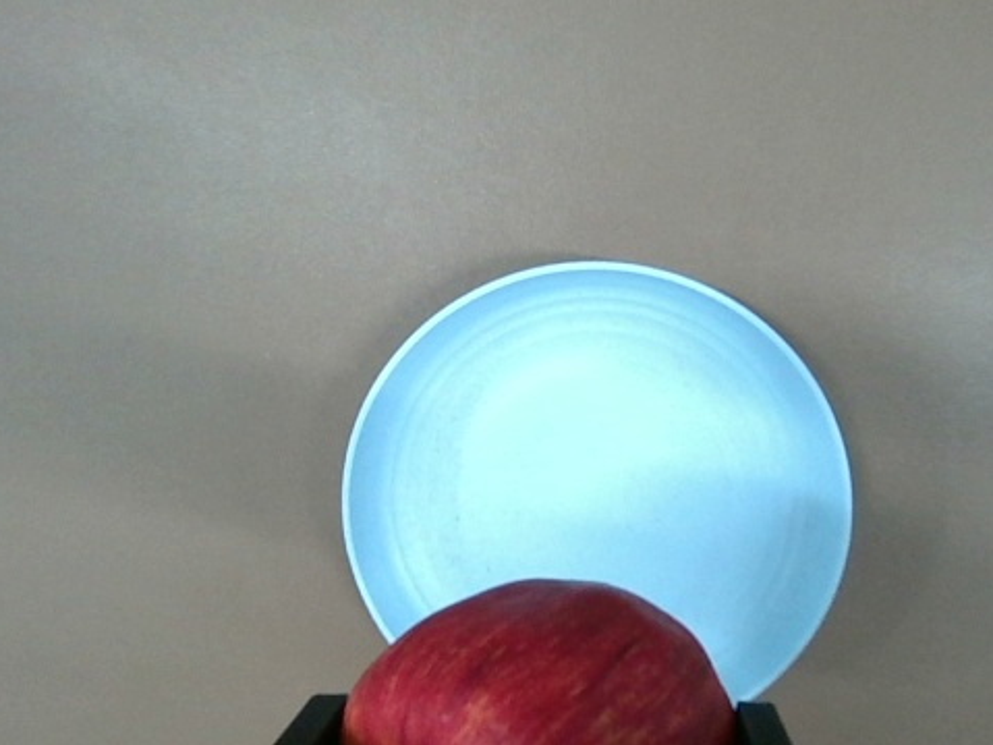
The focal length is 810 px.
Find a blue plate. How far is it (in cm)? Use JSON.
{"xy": [593, 420], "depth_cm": 32.4}
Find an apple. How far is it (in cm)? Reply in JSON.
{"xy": [537, 737], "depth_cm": 11.7}
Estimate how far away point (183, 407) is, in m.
0.337
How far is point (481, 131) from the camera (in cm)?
30.6
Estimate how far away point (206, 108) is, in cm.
30.8
